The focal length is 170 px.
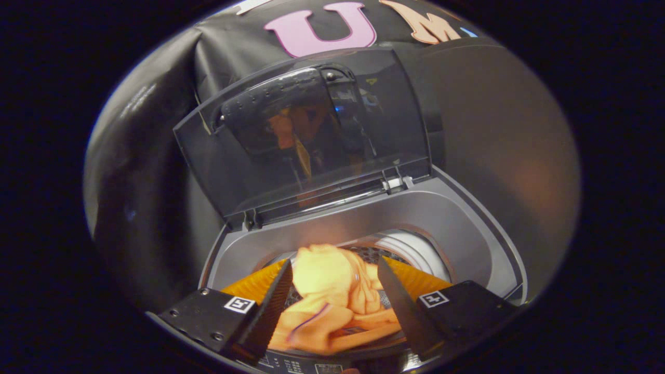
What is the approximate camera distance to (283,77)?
14.2cm

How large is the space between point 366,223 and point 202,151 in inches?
10.43

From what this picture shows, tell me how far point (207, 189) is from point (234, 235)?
0.310 feet

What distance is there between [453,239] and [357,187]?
0.469 feet

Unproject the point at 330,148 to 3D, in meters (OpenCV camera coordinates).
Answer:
(-0.008, -0.064, 0.201)

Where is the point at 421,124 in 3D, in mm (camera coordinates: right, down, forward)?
(109, -102, 184)

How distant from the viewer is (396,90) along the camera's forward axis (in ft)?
0.54

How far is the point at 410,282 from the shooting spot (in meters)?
0.09

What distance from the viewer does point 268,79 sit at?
0.479 ft

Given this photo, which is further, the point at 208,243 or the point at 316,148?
the point at 208,243

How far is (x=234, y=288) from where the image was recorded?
0.257ft

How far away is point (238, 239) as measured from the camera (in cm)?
21.8

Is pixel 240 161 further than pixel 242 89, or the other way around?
pixel 240 161

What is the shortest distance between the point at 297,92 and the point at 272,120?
5.0cm

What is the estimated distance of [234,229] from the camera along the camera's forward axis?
24.3cm

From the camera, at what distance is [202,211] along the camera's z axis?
30.3 centimetres

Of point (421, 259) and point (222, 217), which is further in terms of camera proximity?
point (222, 217)

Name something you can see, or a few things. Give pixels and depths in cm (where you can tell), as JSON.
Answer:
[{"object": "clothes", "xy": [332, 302]}, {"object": "lid", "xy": [306, 135], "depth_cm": 19.1}, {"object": "washing machine", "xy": [456, 218], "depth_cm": 15.2}]
